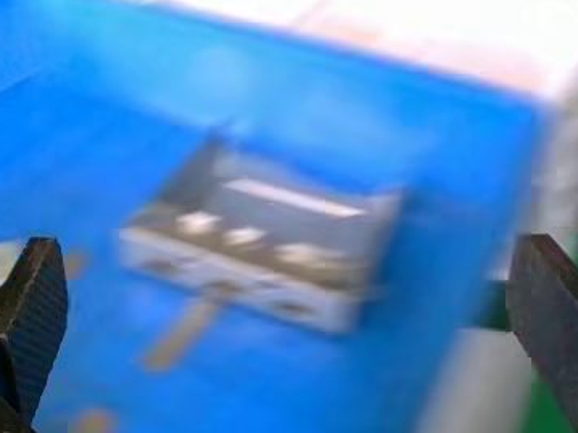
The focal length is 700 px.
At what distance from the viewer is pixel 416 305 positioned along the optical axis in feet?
1.069

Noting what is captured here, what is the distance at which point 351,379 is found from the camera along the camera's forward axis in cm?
29.7

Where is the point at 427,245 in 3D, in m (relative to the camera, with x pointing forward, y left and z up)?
(0.356, -0.068, -0.014)

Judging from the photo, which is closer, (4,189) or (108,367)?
(108,367)

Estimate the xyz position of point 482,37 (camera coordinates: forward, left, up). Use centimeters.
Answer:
(53.4, -14.3, 13.4)

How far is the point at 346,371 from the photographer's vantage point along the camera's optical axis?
0.301 m

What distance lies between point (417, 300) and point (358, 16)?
0.992 ft

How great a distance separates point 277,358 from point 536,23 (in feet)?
1.223

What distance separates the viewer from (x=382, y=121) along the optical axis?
1.253ft

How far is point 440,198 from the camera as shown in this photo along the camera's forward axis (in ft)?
1.248

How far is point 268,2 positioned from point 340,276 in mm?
335

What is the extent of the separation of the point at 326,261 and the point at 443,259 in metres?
0.058

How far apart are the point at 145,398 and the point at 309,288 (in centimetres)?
8.7

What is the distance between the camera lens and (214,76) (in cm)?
42.0

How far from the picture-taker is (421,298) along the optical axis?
0.328 m

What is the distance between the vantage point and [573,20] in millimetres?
558

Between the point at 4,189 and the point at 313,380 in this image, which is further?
the point at 4,189

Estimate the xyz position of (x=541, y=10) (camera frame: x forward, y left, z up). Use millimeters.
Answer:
(561, -196, 161)

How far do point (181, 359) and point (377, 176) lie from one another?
0.155 m

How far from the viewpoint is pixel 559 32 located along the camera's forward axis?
0.541 metres
